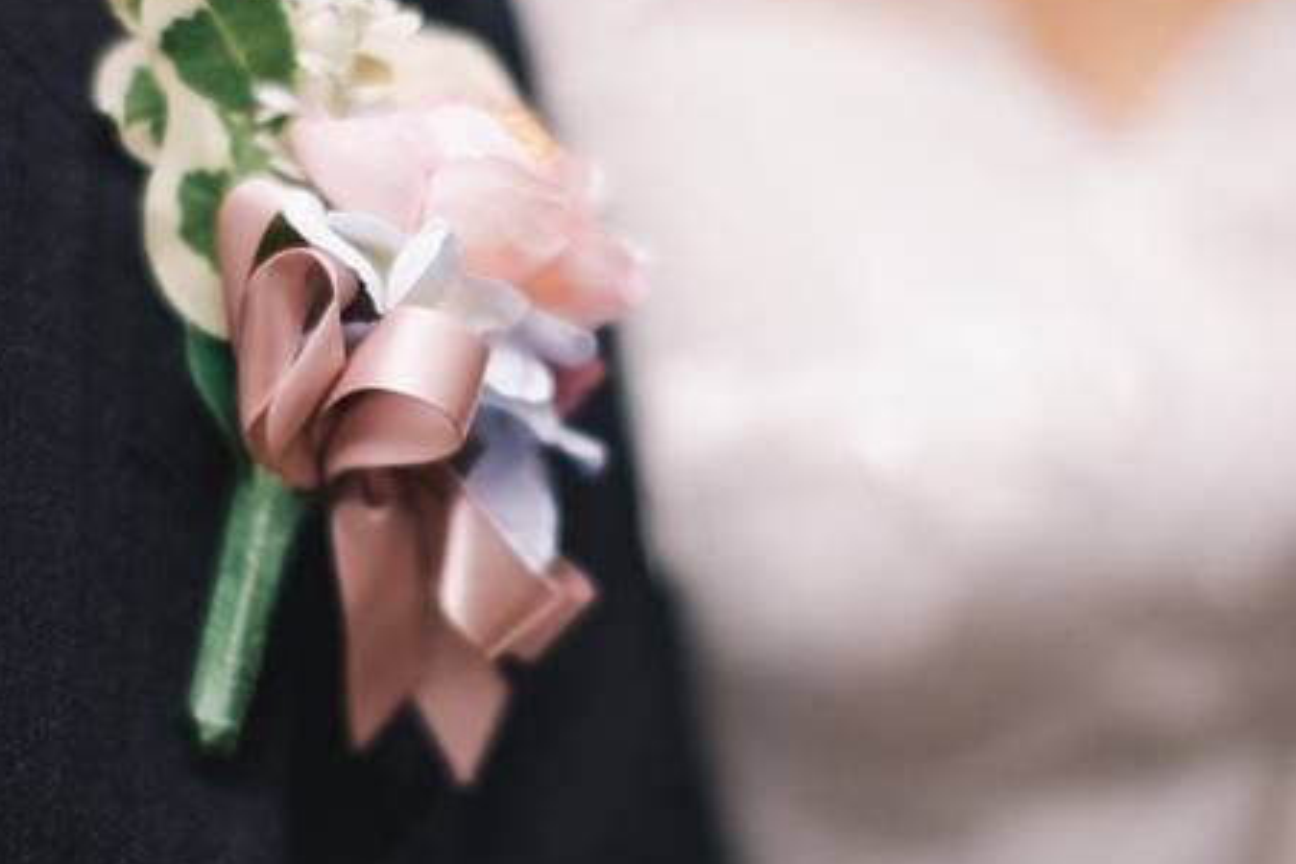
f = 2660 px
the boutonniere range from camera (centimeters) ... 36.1
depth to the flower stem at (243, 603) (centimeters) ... 36.1
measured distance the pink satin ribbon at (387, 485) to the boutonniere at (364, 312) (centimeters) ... 2.4
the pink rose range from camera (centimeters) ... 35.3
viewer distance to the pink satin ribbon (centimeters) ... 35.9
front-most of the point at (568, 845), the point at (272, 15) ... point at (272, 15)
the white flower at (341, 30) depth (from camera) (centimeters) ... 36.9
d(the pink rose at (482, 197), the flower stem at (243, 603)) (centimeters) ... 6.4
